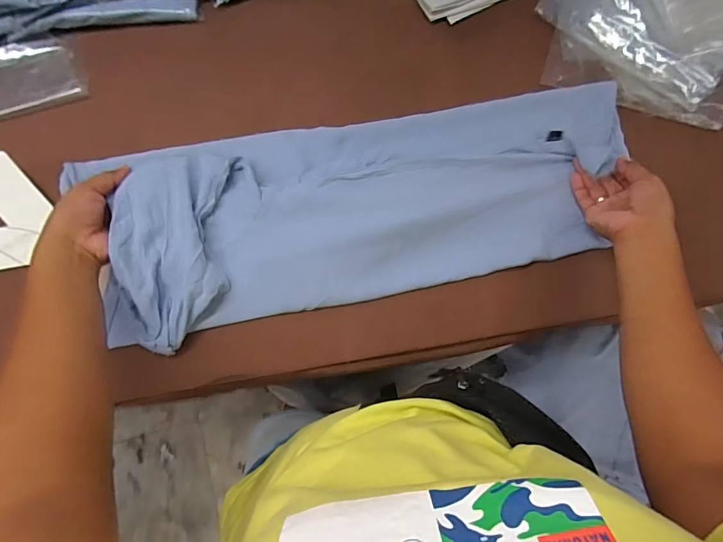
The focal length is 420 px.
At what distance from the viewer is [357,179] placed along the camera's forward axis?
45.3 cm

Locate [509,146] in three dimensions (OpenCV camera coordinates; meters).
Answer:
(0.172, -0.144, 0.483)

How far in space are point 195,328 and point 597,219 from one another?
441 millimetres

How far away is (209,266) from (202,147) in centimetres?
13.8

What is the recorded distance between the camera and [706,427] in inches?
12.26

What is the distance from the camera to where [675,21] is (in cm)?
50.9

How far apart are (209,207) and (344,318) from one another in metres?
0.185

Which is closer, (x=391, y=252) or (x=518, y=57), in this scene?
(x=391, y=252)

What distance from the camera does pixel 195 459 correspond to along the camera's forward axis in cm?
123.4

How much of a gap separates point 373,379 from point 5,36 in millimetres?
627

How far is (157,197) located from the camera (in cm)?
42.5

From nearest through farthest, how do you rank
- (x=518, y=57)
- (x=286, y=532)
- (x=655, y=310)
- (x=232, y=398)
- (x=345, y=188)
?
1. (x=286, y=532)
2. (x=655, y=310)
3. (x=345, y=188)
4. (x=518, y=57)
5. (x=232, y=398)

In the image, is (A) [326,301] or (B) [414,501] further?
(A) [326,301]

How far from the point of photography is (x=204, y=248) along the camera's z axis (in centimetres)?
42.9

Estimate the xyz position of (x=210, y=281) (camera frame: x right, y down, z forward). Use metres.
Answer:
(-0.152, 0.011, 0.420)

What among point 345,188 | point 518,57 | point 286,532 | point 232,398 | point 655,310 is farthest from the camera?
point 232,398

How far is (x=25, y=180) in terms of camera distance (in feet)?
1.512

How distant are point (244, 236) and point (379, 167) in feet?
0.534

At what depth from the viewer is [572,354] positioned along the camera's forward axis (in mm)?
803

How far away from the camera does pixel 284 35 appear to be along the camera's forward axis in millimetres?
508

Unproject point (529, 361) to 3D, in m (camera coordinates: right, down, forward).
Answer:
(0.346, 0.187, 0.861)

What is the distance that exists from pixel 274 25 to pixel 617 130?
43.1 cm

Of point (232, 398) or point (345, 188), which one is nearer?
point (345, 188)
